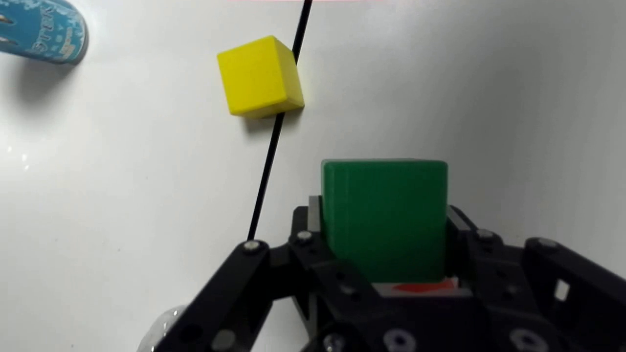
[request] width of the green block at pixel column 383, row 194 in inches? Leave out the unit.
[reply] 2
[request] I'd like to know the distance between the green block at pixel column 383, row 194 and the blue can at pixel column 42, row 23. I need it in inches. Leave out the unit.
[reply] 13
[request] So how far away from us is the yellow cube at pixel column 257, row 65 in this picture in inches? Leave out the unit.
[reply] 10
